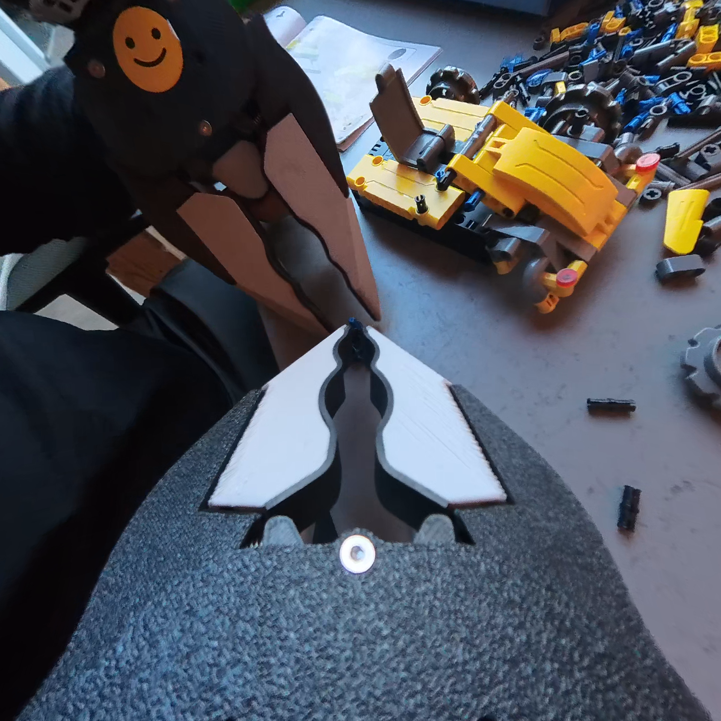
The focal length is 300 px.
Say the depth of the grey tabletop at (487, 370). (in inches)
6 in, roughly.

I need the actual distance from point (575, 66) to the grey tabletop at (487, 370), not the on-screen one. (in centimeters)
roughly 22 cm

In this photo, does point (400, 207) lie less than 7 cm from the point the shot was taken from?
no

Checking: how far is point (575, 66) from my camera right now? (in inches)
Its depth is about 8 in.

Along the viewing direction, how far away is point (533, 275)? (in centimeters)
I'd estimate 14 cm.

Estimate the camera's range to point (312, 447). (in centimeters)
The camera is 8 cm from point (312, 447).

